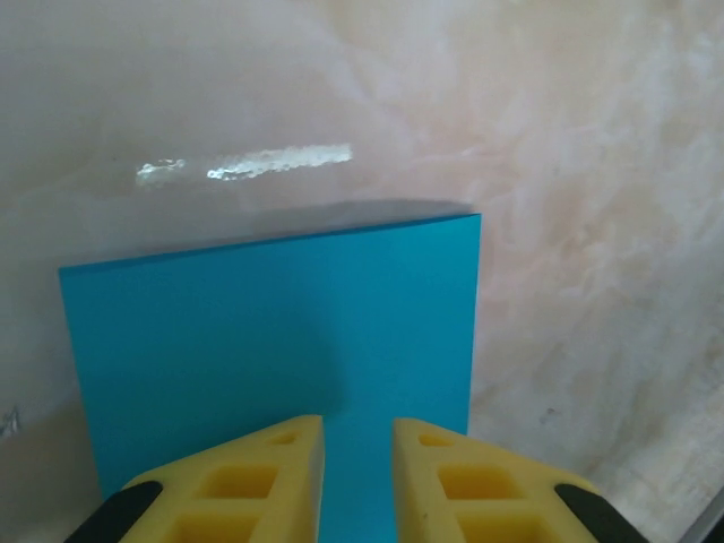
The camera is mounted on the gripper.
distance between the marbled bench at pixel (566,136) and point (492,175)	3.4 cm.
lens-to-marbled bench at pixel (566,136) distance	13.5 cm.
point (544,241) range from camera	14.2 cm.
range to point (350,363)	10.4 cm.
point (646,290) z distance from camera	19.4 cm.
